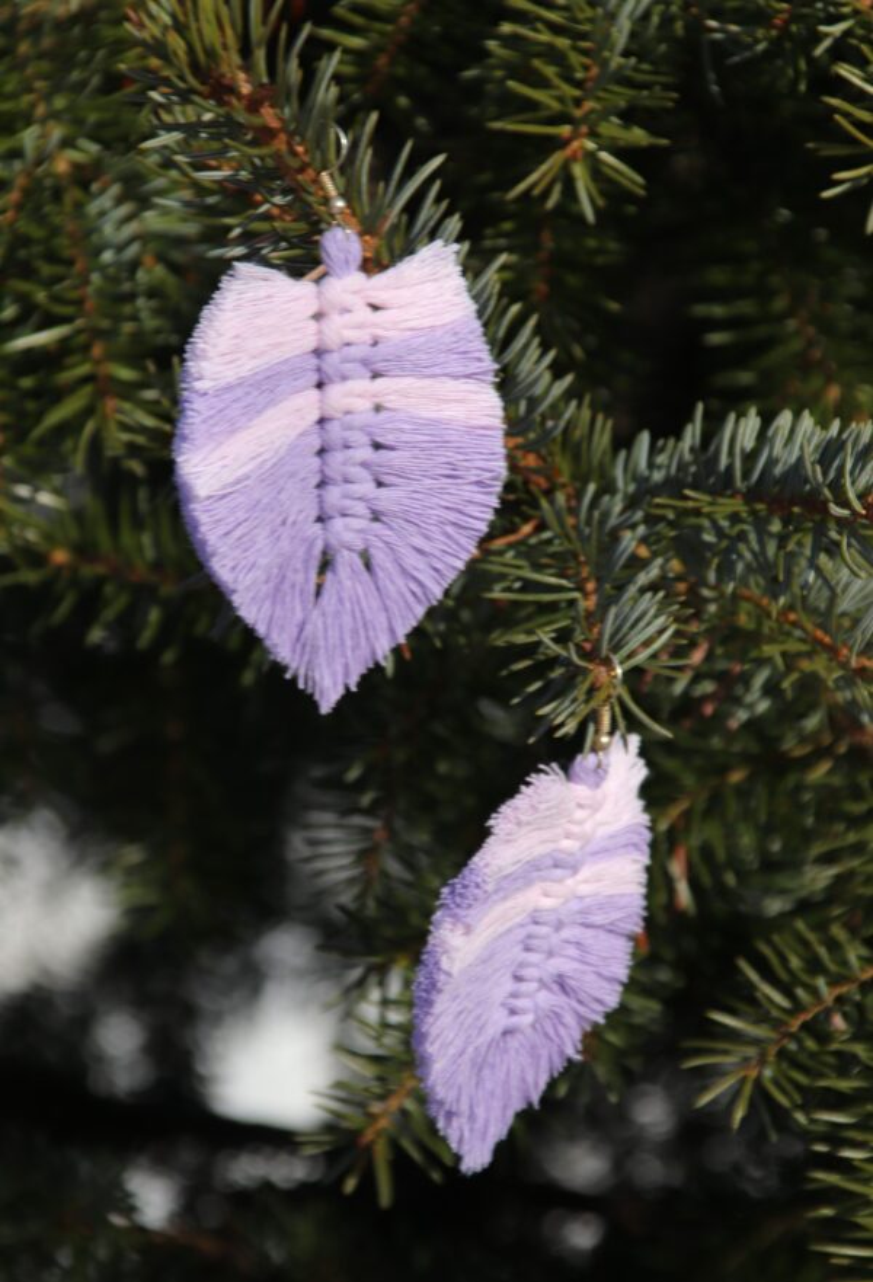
The distance between the lens and the gold earring hook at (606, 712) is three hundred forty-seven millimetres.
The breadth of the hanging ornament at (341, 448) is about forty-eight millimetres.
The width across the knotted center spine at (336, 422) works out to eight millimetres.
Measured end to end, the knotted center spine at (336, 422) is approximately forty-seven millimetres.
